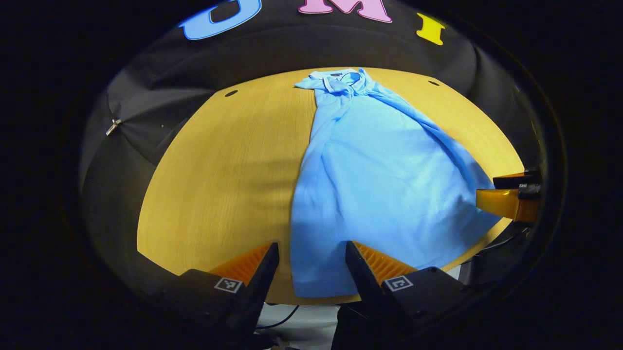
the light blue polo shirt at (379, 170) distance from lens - 6.8 inches.
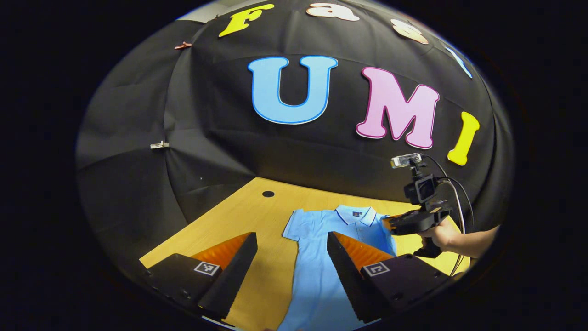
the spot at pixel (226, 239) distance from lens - 12.9 inches.
